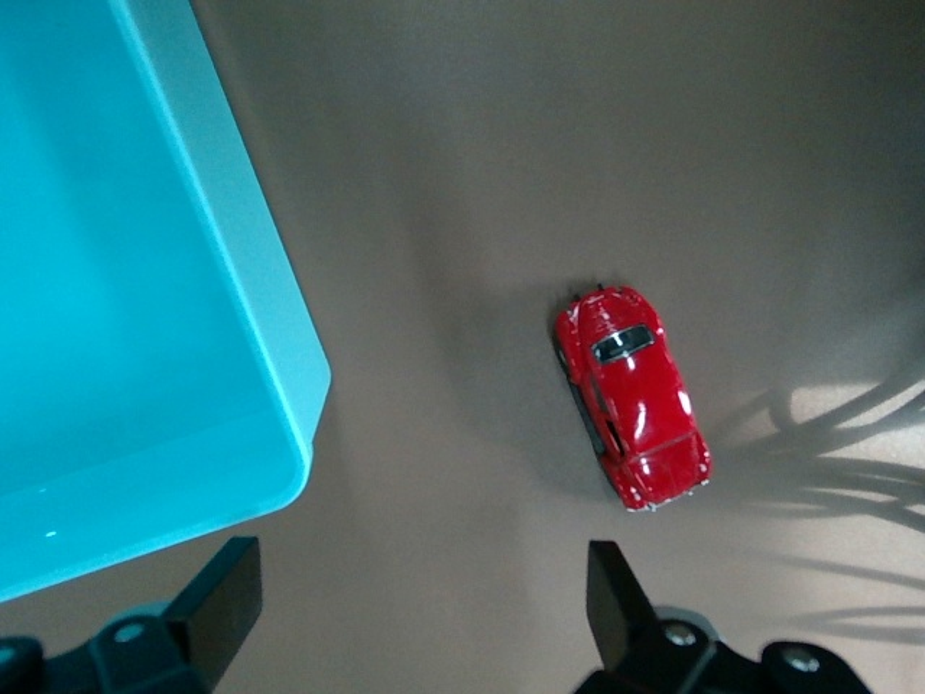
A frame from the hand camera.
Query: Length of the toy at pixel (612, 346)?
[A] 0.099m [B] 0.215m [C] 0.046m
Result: A
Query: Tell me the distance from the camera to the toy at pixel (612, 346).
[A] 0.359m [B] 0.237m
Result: B
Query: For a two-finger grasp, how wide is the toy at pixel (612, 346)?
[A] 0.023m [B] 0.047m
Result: B
